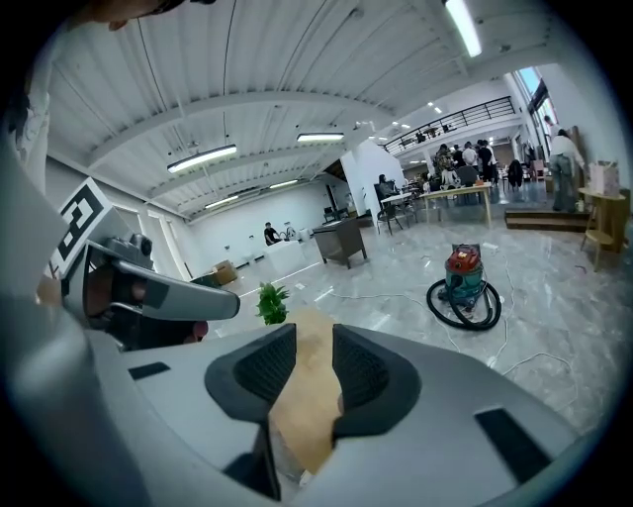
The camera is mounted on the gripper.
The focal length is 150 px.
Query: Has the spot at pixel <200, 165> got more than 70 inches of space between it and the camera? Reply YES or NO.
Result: YES
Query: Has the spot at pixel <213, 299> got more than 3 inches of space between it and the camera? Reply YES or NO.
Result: YES
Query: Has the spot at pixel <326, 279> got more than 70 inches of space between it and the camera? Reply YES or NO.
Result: YES
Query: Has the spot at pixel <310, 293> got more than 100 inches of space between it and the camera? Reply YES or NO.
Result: NO
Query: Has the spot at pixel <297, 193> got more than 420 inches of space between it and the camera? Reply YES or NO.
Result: NO
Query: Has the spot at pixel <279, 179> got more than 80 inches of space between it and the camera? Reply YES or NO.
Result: YES
